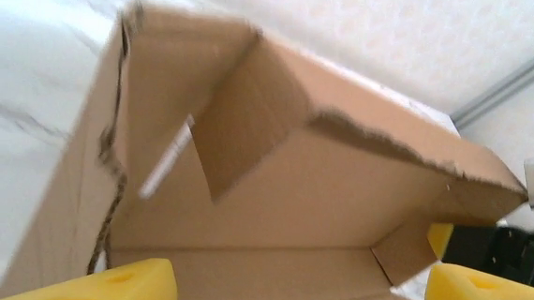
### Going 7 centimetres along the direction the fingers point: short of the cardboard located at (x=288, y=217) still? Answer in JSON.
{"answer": true}

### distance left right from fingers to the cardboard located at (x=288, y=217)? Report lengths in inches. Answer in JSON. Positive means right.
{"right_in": -0.4}

